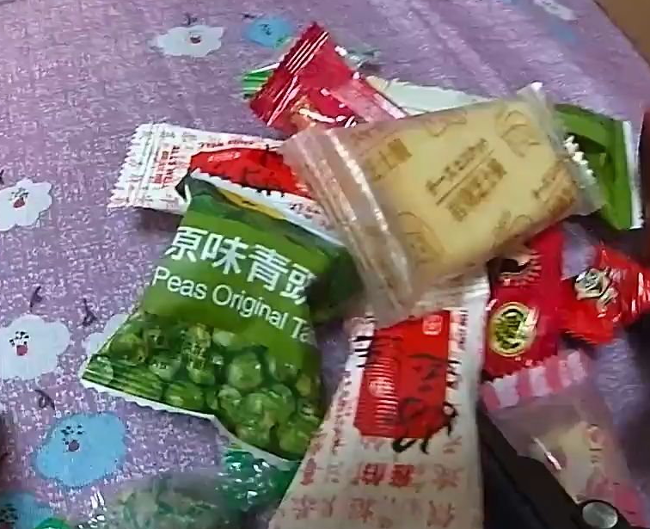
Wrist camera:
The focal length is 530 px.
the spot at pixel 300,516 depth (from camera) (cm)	9
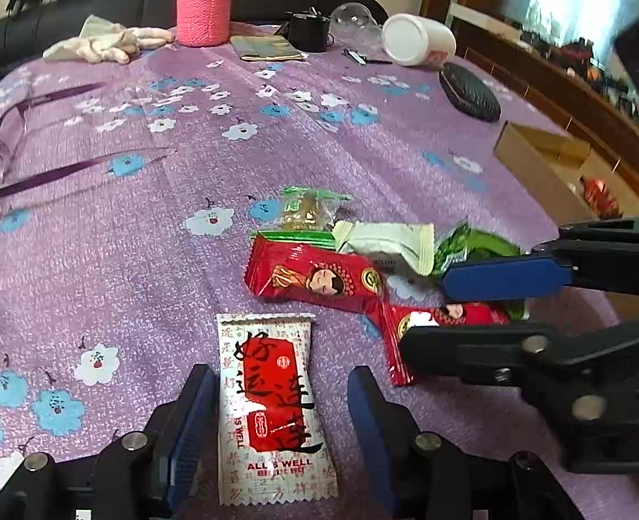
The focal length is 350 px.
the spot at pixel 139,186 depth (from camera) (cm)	19
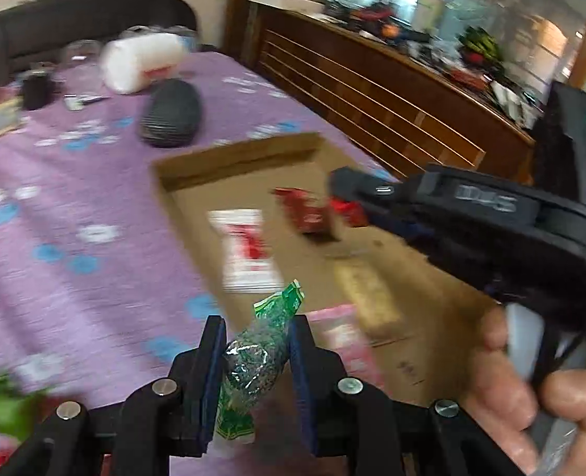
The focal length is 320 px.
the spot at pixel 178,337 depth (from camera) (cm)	19
